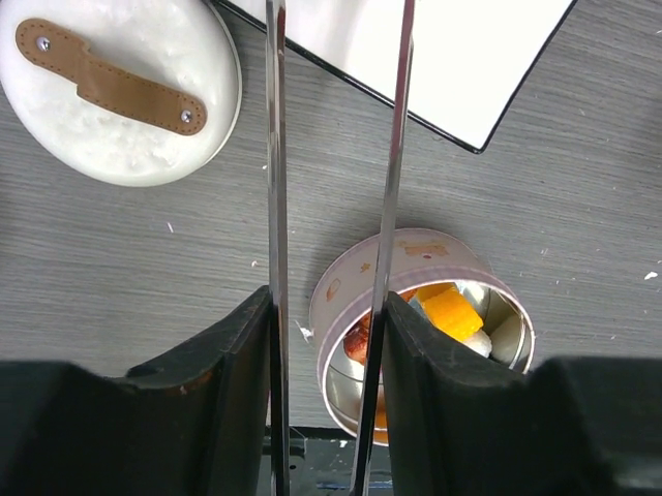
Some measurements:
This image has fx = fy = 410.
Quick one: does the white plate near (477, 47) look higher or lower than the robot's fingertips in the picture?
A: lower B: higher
B
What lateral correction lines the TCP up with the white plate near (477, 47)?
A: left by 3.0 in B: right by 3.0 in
B
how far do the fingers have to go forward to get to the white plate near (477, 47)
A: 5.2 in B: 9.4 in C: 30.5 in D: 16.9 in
A
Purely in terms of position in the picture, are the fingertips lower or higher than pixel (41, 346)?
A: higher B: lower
A
